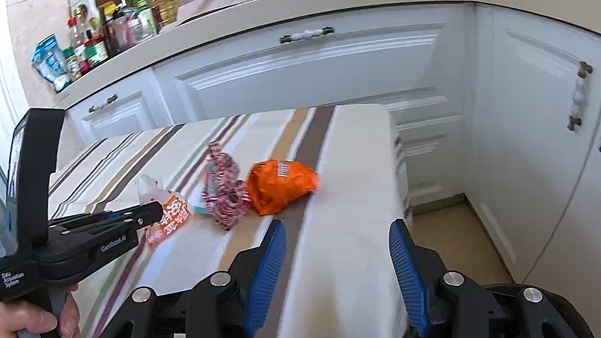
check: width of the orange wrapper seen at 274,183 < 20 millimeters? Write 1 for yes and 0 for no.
0

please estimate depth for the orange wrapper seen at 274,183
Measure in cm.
About 21.3 centimeters

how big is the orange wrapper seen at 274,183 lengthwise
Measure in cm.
About 5.5 centimeters

